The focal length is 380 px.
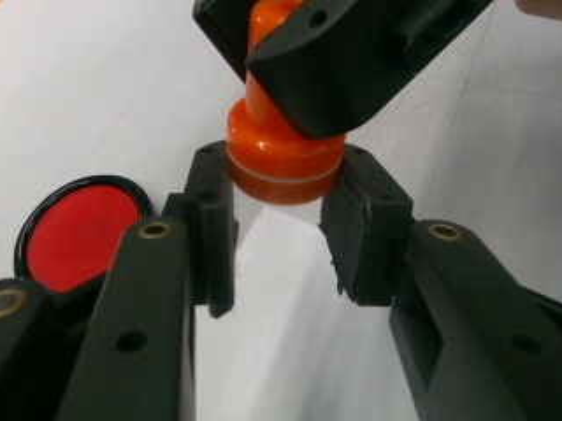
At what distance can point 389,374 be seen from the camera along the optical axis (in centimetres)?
14.0

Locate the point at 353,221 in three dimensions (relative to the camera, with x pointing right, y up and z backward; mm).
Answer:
(16, -3, -89)

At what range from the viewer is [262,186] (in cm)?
9.0

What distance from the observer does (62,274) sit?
16.1 centimetres

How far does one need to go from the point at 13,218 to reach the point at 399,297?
0.20 m

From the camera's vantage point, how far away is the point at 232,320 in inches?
6.11

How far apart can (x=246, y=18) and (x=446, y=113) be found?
152 millimetres

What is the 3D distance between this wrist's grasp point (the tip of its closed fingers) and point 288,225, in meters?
0.07

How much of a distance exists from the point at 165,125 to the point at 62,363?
178mm

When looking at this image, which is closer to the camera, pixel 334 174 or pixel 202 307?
pixel 334 174

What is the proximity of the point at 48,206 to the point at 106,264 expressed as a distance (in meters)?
0.05

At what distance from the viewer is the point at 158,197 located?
19.1 centimetres

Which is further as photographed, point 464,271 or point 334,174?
point 334,174

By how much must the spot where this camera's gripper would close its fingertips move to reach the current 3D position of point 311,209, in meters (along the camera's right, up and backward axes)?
(0.017, -0.004, -0.070)

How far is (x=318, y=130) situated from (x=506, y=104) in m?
0.17

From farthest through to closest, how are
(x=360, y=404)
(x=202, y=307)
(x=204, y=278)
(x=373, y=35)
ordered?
(x=202, y=307), (x=360, y=404), (x=204, y=278), (x=373, y=35)

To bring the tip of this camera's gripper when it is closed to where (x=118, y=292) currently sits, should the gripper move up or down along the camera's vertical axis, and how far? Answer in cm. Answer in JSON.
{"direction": "down", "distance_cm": 1.7}

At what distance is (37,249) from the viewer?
16.8 centimetres

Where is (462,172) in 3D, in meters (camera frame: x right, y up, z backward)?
(0.082, 0.017, -0.180)

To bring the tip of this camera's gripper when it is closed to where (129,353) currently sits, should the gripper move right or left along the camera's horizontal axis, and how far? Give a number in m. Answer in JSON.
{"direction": "left", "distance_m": 0.016}

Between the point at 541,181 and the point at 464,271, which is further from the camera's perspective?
the point at 541,181

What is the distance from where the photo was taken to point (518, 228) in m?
0.16

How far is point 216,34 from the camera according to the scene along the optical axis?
0.251 feet

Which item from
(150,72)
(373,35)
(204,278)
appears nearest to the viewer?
(373,35)

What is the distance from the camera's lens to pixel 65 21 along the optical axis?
0.29m

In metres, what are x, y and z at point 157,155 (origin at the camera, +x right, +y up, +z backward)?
(-0.068, 0.031, -0.206)

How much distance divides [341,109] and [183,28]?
0.24m
